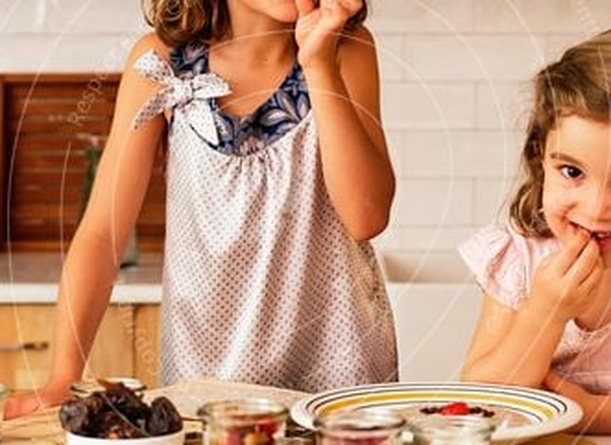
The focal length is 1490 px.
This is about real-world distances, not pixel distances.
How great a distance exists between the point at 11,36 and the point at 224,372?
154 cm

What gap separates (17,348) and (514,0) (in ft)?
4.27

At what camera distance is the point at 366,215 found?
184 cm

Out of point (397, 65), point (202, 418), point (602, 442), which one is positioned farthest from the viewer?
point (397, 65)

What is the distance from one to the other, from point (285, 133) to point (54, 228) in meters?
1.34

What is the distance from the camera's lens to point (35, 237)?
320 centimetres

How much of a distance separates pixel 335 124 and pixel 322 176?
22 centimetres

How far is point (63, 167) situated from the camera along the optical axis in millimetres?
3211

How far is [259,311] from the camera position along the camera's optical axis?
6.31 ft

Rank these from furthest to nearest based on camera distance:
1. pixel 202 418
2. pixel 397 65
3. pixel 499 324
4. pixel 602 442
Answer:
1. pixel 397 65
2. pixel 499 324
3. pixel 602 442
4. pixel 202 418

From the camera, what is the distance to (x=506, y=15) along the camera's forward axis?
10.6 ft

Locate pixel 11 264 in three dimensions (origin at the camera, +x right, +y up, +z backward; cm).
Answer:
(-58, -8, -295)

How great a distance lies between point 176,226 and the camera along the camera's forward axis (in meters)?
2.00

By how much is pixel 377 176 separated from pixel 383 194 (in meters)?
0.03

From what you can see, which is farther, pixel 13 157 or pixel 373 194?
pixel 13 157

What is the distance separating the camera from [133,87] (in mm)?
1974

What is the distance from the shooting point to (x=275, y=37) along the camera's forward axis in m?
1.96

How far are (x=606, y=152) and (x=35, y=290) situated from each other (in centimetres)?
129

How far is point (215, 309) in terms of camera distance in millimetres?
1948

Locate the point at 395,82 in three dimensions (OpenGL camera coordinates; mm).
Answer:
(195, 303, -3234)

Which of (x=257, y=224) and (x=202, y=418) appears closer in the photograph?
(x=202, y=418)

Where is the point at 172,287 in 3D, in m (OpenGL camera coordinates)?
(-0.18, -0.09, -1.98)

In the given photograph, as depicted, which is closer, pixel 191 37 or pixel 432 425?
pixel 432 425
